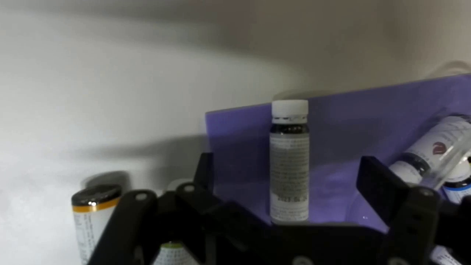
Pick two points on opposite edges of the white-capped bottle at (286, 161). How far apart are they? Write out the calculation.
True size ~ 2.4 cm
Endpoints: (269, 161), (309, 161)
Size in pixels = 309 - 269 = 40 px
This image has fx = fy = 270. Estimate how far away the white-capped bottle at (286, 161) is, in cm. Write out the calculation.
Distance = focal length * true size / size in pixels = 270 * 2.4 / 40 = 16.2 cm
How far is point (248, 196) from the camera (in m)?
0.18
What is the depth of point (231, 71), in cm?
16.6
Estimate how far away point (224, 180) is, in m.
0.17
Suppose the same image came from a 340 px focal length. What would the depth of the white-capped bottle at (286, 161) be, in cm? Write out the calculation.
Distance = focal length * true size / size in pixels = 340 * 2.4 / 40 = 20.4 cm
